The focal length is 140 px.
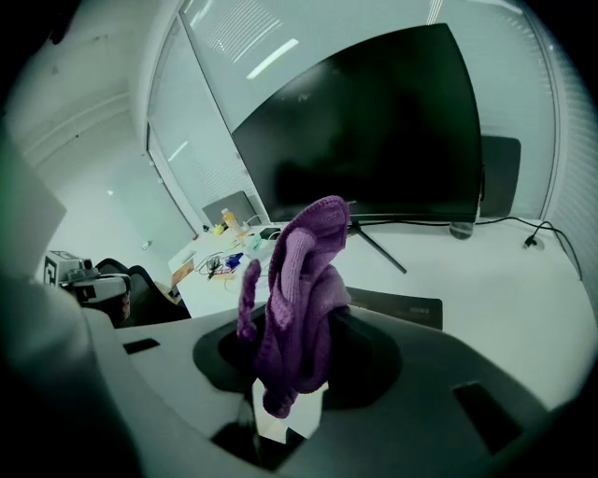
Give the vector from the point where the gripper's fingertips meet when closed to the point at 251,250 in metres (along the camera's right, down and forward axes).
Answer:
(-0.173, 0.003, 0.417)

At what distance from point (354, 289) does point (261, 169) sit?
44.6 centimetres

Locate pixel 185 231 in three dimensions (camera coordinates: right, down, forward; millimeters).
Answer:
(-2008, -86, 2111)

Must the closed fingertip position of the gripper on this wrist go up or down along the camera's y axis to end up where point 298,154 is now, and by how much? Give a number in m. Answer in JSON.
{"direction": "up", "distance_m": 0.259}

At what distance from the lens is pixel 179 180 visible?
4.097 feet

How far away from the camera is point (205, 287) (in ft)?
1.801

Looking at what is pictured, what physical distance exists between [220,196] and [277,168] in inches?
30.37

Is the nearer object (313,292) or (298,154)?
(313,292)

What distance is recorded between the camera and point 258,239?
0.632m

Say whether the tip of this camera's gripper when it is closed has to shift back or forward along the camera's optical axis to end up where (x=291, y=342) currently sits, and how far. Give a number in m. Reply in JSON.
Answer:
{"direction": "back", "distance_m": 0.026}

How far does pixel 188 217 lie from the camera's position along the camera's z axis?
1909 mm

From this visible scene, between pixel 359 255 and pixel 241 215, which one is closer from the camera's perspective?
pixel 359 255

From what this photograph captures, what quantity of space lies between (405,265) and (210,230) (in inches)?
65.29

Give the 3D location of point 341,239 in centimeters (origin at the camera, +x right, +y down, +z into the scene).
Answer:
(3.4, 0.3, 11.0)

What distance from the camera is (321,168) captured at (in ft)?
1.044

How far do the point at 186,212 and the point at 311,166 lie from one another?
2.297 metres

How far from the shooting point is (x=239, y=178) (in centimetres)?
74.0

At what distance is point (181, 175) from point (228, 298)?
147.0 centimetres

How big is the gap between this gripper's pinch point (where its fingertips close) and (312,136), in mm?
330

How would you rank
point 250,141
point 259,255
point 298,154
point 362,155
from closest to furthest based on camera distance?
point 362,155, point 298,154, point 250,141, point 259,255

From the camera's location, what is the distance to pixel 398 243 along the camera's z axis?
0.357 metres

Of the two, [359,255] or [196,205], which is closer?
[359,255]

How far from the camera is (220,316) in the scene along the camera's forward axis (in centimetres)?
7.4

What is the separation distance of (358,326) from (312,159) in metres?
0.342

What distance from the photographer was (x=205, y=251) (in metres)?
0.933

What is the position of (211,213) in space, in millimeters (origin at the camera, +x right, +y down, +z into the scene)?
(-805, -209, 1176)

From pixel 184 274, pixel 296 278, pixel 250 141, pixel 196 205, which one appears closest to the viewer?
pixel 296 278
